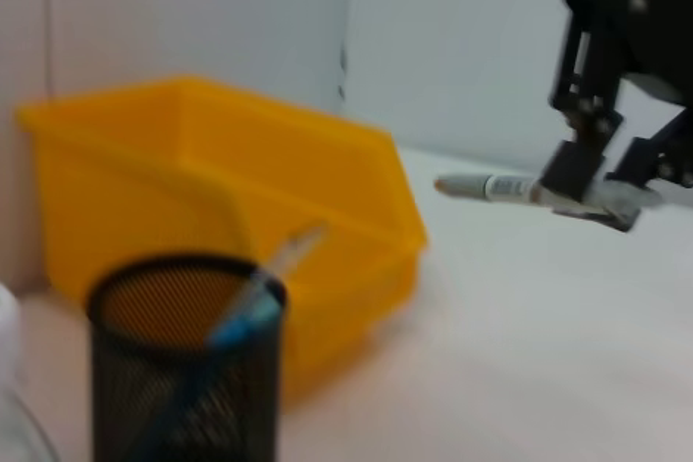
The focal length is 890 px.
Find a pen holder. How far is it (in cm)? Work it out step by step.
Position in the image: (178, 396)
Endpoints: (91, 358), (278, 358)
Apparent span = 278 - 91 = 187 px
True span ≈ 7.3 cm
Distance from the camera = focal length × true span / apparent span = 890 × 7.3 / 187 = 34.7 cm
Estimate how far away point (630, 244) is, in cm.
72.0
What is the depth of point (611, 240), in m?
0.725
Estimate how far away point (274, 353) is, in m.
0.363
